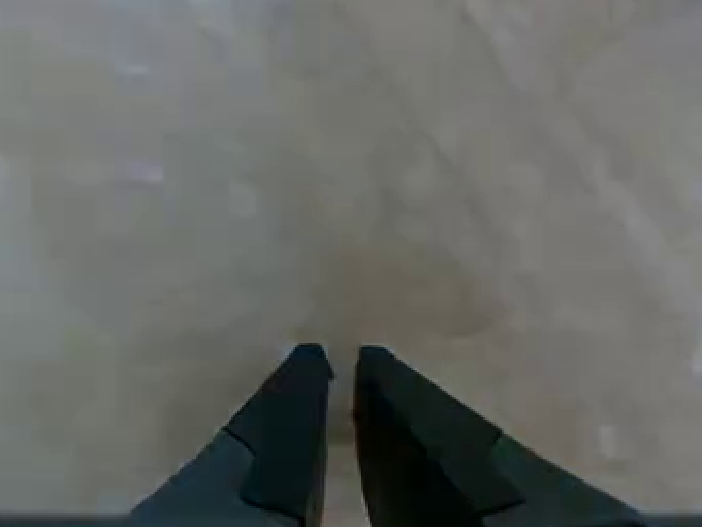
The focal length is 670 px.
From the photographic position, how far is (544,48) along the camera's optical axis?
0.112 m

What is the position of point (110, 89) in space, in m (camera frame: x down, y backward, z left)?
(-0.027, -0.102, 0.038)

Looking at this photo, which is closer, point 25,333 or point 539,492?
point 539,492

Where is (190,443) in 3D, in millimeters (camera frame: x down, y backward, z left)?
(27, -98, 24)

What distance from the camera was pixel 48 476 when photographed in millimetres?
94

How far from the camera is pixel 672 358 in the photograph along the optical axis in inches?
4.27

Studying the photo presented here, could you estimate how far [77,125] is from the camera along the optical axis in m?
0.101

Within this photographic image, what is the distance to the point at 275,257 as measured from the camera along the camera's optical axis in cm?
10.2

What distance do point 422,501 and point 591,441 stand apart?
44 mm

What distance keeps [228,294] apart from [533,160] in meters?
0.053

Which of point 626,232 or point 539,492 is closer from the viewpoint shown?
point 539,492

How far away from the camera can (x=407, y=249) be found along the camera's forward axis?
0.345 feet

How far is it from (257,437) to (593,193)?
0.069m

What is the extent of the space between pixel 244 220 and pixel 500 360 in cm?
4.5

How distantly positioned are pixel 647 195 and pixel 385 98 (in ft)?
0.147

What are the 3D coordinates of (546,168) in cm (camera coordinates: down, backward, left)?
(-1.5, -11.0, -3.1)

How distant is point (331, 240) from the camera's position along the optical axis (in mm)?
104

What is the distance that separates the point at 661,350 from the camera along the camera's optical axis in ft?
0.355

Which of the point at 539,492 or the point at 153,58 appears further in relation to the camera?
the point at 153,58

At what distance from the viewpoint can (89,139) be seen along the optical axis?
10.1 cm

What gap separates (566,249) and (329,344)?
0.133 ft
